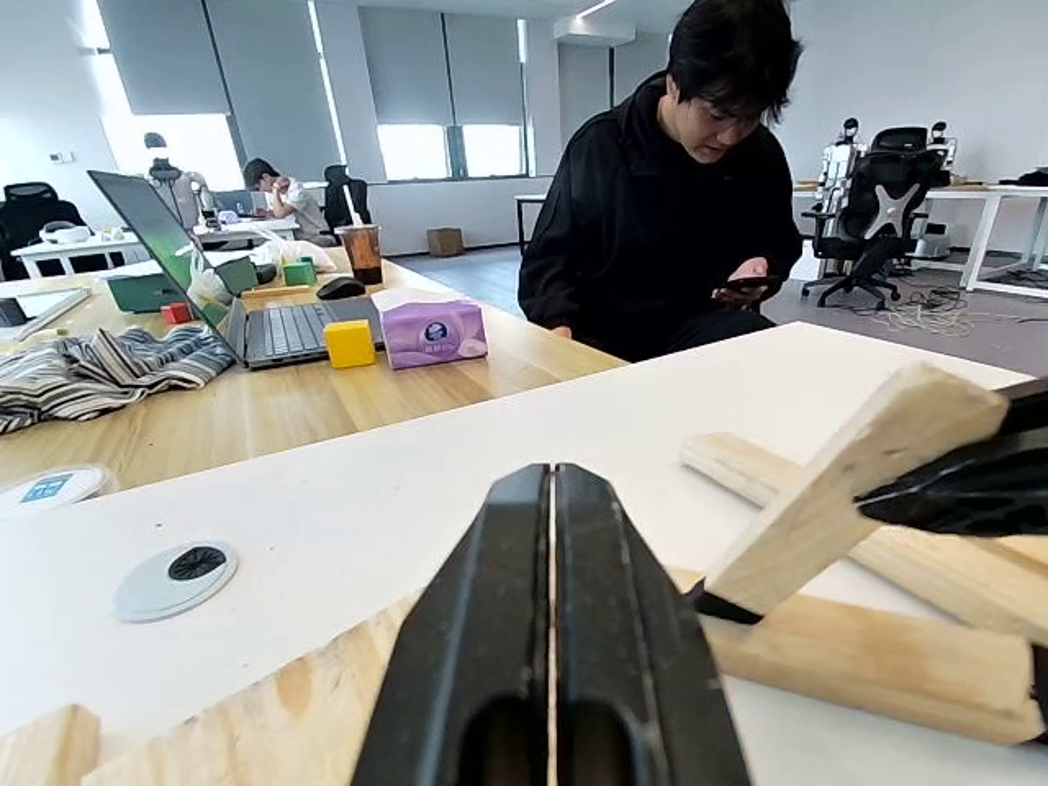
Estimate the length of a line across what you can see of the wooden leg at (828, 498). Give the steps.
Physical size ≈ 10.3 cm
Endpoints: (713, 594), (968, 383)
Size in the image = √((968 − 713)² + (594 − 383)²) = 331 px
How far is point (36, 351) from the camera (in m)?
0.541
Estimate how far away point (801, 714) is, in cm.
18.6
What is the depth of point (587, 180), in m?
0.915
